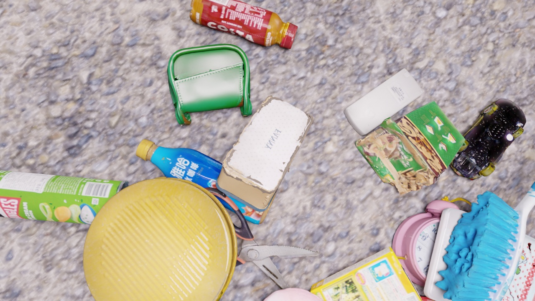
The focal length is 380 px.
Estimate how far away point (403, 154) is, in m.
0.552
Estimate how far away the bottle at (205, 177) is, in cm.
58.6
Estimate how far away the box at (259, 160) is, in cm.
56.5
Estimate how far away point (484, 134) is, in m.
0.623
